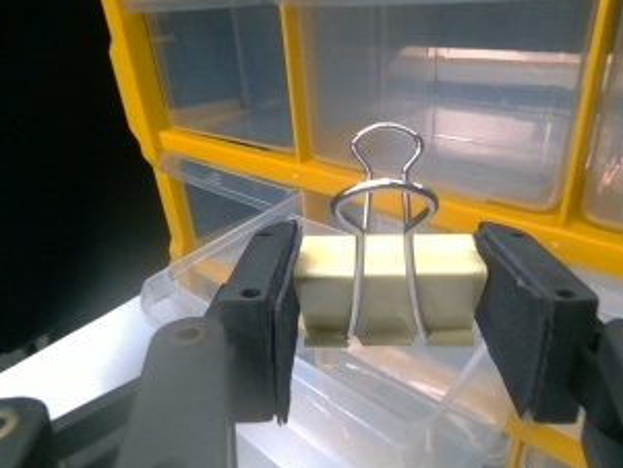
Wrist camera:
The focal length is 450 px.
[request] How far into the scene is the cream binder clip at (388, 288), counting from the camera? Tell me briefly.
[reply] Maybe 8.9 centimetres.
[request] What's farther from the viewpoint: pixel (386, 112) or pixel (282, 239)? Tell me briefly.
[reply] I'd go with pixel (386, 112).
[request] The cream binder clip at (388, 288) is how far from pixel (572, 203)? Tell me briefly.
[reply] About 9.0 centimetres, straight-line.
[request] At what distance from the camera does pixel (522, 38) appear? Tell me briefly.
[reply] Its depth is about 13.8 centimetres.
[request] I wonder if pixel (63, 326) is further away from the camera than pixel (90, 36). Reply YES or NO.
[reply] YES.
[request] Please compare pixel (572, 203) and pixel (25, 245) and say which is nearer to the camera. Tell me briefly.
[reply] That's pixel (572, 203).
